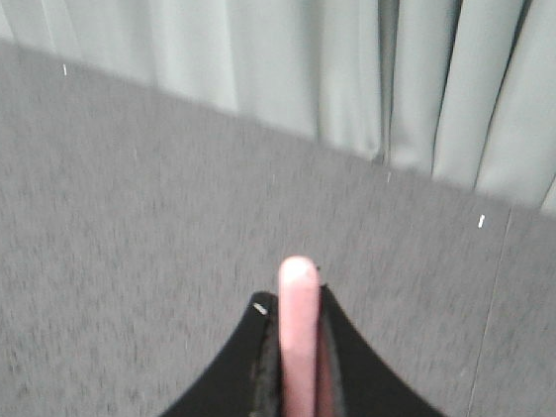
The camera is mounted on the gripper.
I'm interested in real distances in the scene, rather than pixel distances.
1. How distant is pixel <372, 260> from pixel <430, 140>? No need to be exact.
17 cm
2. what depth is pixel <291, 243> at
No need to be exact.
47 cm
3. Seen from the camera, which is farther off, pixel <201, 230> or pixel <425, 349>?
pixel <201, 230>
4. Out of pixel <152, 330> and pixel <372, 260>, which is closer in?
pixel <152, 330>
